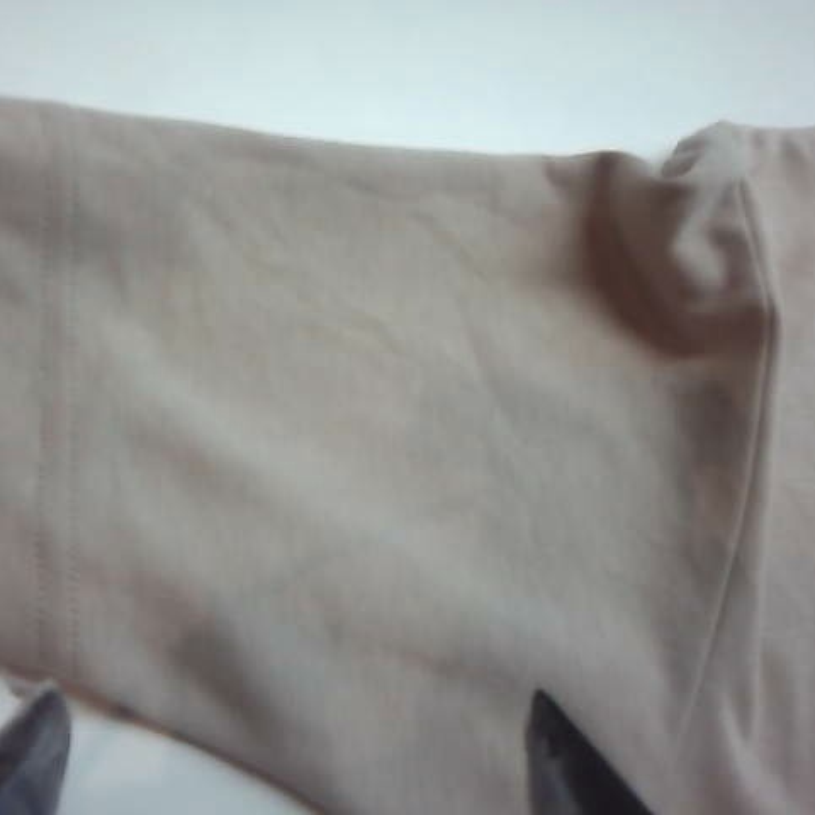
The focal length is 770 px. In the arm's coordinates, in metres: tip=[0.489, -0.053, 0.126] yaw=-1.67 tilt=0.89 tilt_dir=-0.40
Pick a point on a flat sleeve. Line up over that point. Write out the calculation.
Flat sleeve: at (320, 427)
Where the gripper would land: (189, 695)
Gap right in the picture ≈ 0.024 m
Gap up in the picture ≈ 0.063 m
Picture right, in the arm's axes = (cos(yaw), sin(yaw)) = (cos(-1.67), sin(-1.67)) = (-0.099, -0.995)
Picture up, in the arm's axes = (-sin(yaw), cos(yaw)) = (0.995, -0.099)
Move = gap right × picture right + gap up × picture up = 0.024 × (-0.099, -0.995) + 0.063 × (0.995, -0.099) = (0.060, -0.030) m
Target = tip + move = (0.489, -0.053) + (0.060, -0.030) = (0.549, -0.083) m
Length of the move = √(0.060² + (-0.030)²) = 0.067 m
Lined up before moving (within 0.02 m)? 0.067 ≥ 0.02, so no
